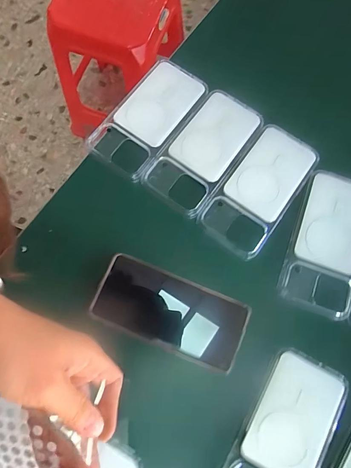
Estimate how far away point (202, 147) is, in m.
0.400
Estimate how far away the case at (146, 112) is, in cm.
41.2
